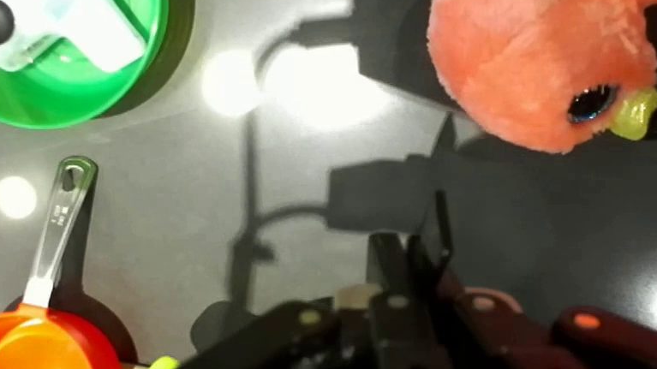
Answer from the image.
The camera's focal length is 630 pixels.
In this image, the depth of point 433,46 is roughly 10.6 inches.
In this photo, of point 546,25 and point 273,73, the one closer to the camera is point 546,25.
In this image, the depth of point 216,27 is roughly 12.5 inches.
In this image, the depth of point 105,264 is roughly 13.7 inches.
From where the picture was taken, point 70,214 is about 12.8 inches away.
The segment joining point 630,286 and point 273,73 has a length of 8.1 inches.
The range from the camera to point 630,286 is 12.6 inches.
